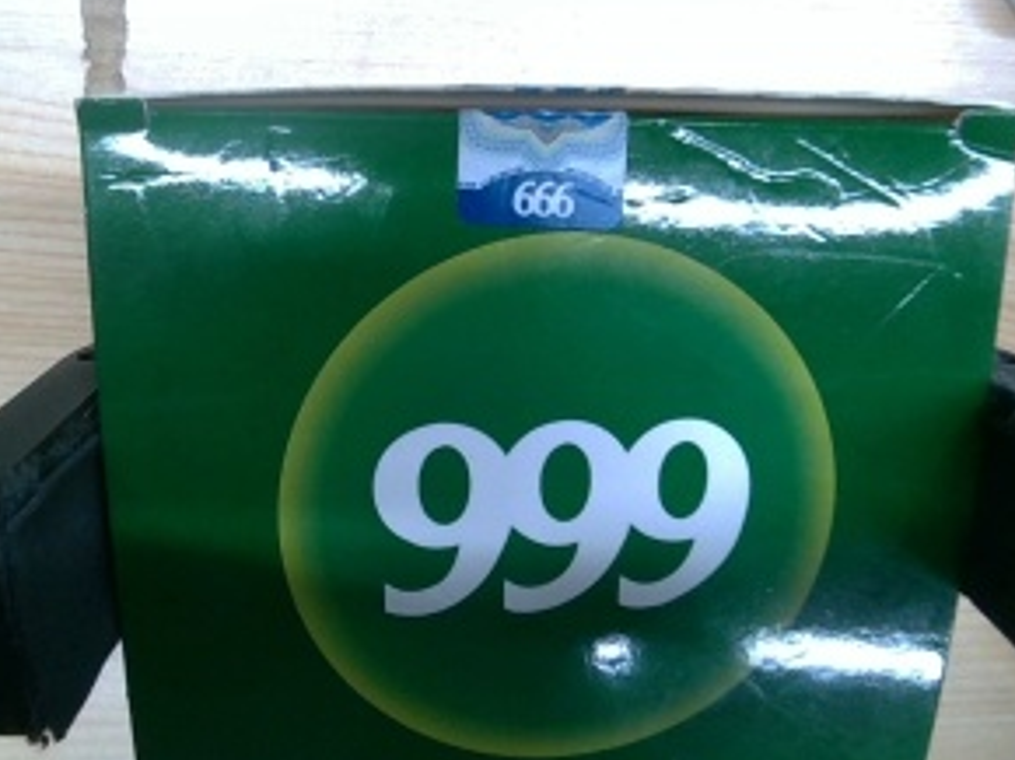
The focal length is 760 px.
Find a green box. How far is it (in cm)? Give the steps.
Pixel: (659, 520)
Endpoints: (107, 427), (975, 434)
Size in the image = √((975 − 107)² + (434 − 427)²) = 868 px
Real size ≈ 8.5 cm
Distance from the camera = focal length × real size / size in the image = 760 × 8.5 / 868 = 7.4 cm
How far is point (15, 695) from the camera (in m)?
0.07
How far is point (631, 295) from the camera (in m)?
0.07
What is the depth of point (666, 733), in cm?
7.9
